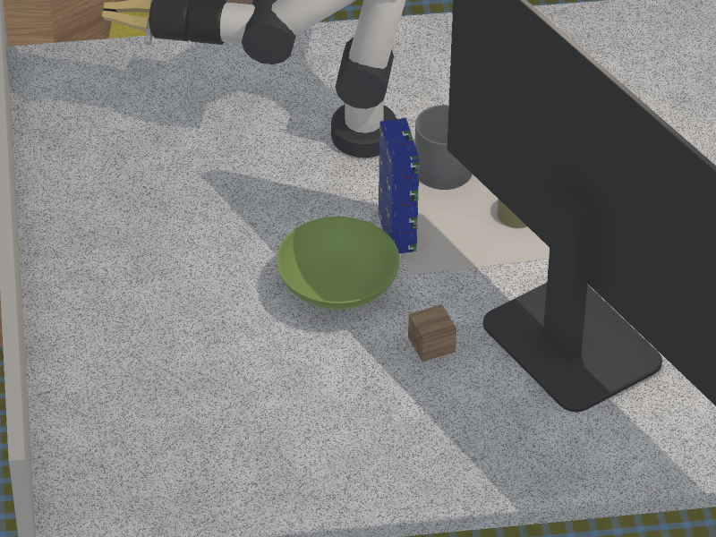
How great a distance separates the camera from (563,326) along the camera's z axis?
373.3 centimetres

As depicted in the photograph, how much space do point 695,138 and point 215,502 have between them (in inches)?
39.33

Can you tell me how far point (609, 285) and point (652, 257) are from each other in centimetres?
13.7

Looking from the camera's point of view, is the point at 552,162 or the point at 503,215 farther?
the point at 503,215

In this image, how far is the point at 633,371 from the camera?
375.0 centimetres

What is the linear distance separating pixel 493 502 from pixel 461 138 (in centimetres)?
54.0

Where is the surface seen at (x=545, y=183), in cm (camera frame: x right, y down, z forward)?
(25.2, -11.3, 366.9)

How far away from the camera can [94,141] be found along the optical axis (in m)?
4.089

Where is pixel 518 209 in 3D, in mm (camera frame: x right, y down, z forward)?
(221, -81, 3763)

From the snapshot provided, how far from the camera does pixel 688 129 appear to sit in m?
4.118

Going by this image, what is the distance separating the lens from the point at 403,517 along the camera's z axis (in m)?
3.576

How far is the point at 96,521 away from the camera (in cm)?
356.8

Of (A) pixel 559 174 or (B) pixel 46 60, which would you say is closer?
(A) pixel 559 174

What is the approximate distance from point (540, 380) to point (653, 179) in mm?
425

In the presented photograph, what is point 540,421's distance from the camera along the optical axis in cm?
369.8

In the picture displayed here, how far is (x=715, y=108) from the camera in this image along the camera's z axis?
415.2cm

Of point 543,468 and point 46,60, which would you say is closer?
point 543,468
